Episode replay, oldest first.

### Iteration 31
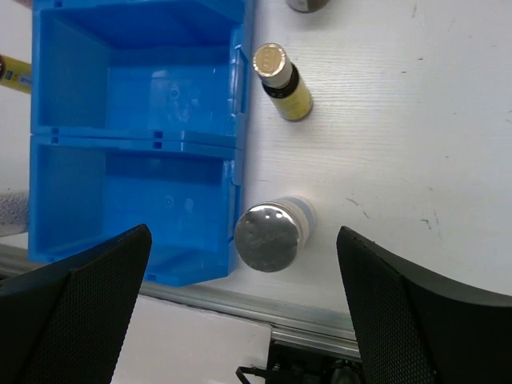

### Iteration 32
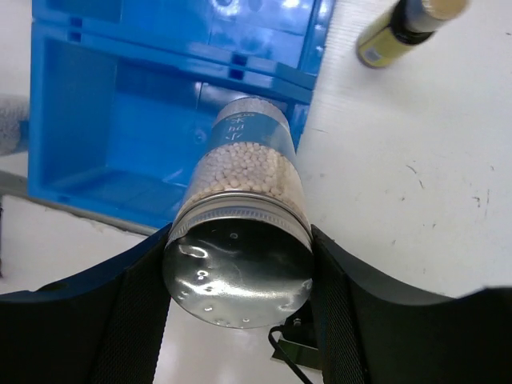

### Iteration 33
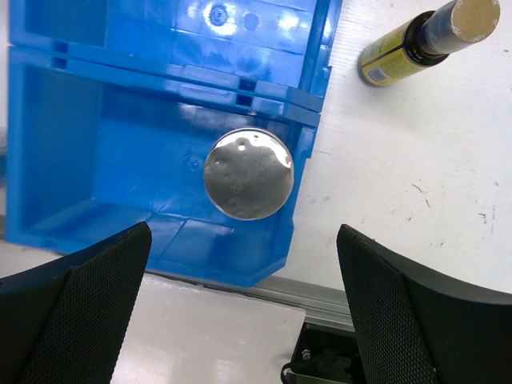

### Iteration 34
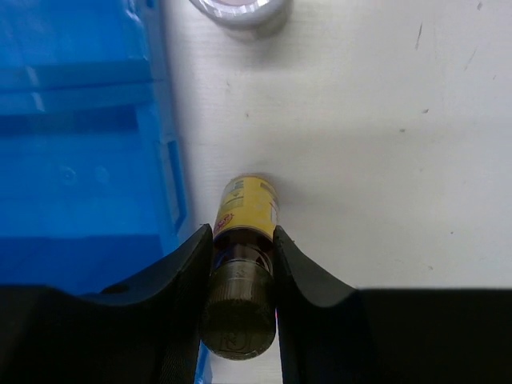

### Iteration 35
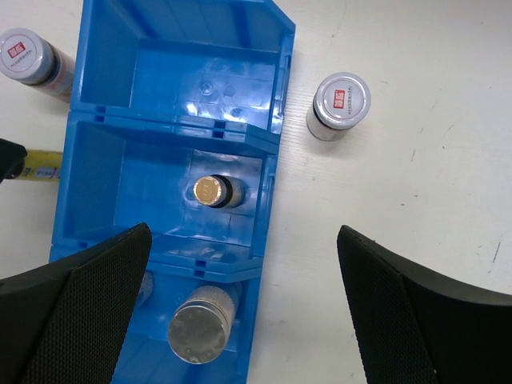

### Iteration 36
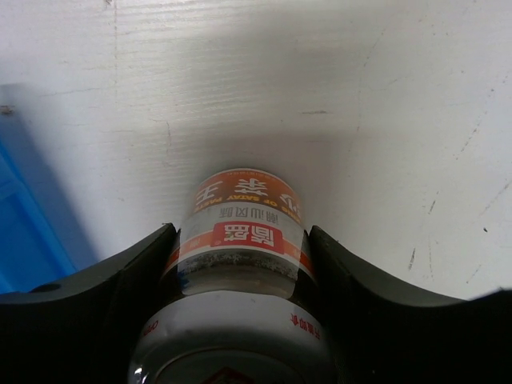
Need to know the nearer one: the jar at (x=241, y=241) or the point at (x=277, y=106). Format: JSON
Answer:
{"value": "jar at (x=241, y=241)"}
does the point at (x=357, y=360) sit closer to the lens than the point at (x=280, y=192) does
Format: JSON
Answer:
{"value": true}
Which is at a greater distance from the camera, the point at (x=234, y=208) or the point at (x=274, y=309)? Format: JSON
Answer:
{"value": "point at (x=234, y=208)"}
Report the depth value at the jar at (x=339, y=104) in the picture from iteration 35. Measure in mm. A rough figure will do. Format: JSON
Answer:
{"value_mm": 345}
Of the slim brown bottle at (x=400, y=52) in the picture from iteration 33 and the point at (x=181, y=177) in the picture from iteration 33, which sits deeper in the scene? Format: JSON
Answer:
{"value": "point at (x=181, y=177) in the picture from iteration 33"}
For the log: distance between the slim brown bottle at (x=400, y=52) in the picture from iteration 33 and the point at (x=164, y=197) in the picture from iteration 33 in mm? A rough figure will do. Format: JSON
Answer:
{"value_mm": 267}
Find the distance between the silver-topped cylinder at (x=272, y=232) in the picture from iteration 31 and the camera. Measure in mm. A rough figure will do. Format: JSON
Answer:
{"value_mm": 256}
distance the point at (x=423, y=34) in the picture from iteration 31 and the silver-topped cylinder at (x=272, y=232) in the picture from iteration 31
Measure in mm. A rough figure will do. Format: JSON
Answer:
{"value_mm": 294}
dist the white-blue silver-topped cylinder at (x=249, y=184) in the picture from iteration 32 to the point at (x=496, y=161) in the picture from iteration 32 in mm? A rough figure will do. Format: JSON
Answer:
{"value_mm": 357}
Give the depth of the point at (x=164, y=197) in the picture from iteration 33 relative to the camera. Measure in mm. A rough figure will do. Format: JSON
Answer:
{"value_mm": 355}
